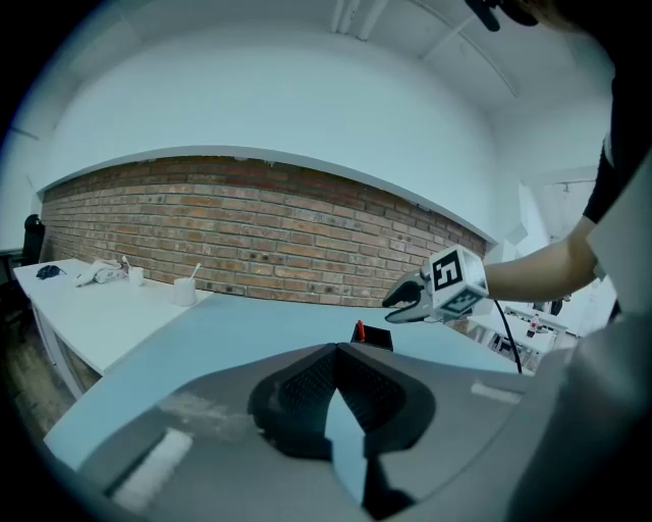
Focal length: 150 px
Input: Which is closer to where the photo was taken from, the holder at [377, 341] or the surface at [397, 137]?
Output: The holder at [377, 341] is closer to the camera.
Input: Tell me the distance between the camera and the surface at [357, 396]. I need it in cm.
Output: The camera is 7.7 centimetres from the surface at [357, 396].
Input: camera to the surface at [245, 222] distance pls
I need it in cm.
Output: The camera is 64.4 centimetres from the surface at [245, 222].
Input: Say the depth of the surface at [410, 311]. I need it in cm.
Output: 26.3 centimetres or so.
